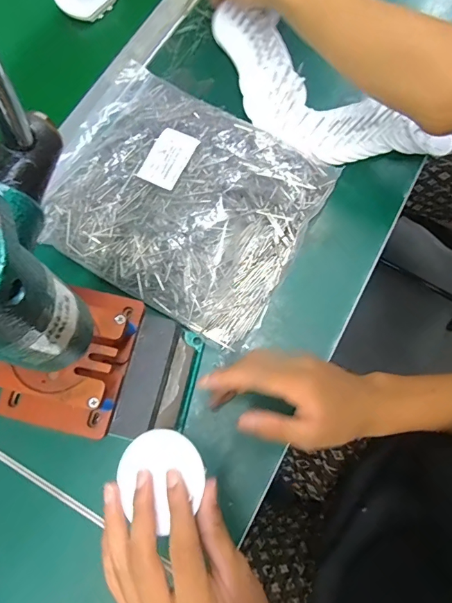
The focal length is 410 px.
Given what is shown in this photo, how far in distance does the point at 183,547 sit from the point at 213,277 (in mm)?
234

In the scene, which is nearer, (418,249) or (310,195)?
(310,195)

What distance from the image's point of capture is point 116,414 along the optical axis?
317 mm

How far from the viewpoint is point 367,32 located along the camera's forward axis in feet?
1.14

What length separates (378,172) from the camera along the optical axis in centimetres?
45.3

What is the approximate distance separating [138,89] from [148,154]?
121 mm

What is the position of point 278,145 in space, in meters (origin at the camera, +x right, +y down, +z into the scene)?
(0.053, -0.158, 0.416)

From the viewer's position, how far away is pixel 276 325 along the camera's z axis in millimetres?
403

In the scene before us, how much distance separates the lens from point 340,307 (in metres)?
0.41

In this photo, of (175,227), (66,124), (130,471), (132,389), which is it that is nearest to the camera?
(130,471)

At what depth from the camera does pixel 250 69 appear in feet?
1.55

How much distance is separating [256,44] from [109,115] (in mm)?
189

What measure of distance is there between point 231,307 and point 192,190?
119 millimetres

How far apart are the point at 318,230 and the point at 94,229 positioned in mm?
227

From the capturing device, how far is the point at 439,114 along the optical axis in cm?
35.1

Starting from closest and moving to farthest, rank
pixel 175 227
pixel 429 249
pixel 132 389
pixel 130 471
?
pixel 130 471 → pixel 132 389 → pixel 175 227 → pixel 429 249

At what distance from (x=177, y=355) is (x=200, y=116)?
246 mm

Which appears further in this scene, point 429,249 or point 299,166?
point 429,249

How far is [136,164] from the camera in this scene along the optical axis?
0.40 metres

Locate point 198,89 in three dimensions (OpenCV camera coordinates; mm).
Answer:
(-33, -252, 487)

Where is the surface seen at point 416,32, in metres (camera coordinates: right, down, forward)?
(0.152, -0.216, 0.328)

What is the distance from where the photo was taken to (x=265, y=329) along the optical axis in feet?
1.31

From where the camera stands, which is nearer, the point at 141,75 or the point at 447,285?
the point at 141,75
